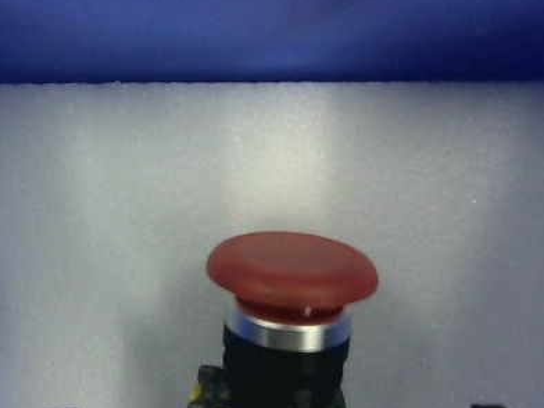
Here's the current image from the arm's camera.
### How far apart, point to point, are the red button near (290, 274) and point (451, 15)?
Estimated: 6.6 centimeters.

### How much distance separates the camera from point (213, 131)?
Approximately 16.6 centimeters.

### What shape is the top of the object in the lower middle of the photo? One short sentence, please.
It is a wide, rounded mushroom-like cap.

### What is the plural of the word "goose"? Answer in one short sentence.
The plural of "goose" is "geese".

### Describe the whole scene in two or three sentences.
A red push button with a silver collar and a black body stands in front of a pale grey surface. A band of deep blue material runs across the top of the picture. Some dark parts and a bit of yellow show near the bottom edge.

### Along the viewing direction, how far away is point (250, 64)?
Roughly 15.9 centimeters from the viewpoint.

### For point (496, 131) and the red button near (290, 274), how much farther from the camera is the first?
I'd say 2.5 centimeters.

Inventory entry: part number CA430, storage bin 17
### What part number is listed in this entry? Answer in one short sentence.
The part number listed is CA430.

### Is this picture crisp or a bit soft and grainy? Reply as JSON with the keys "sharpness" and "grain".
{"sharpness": "a bit soft", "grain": "visible"}

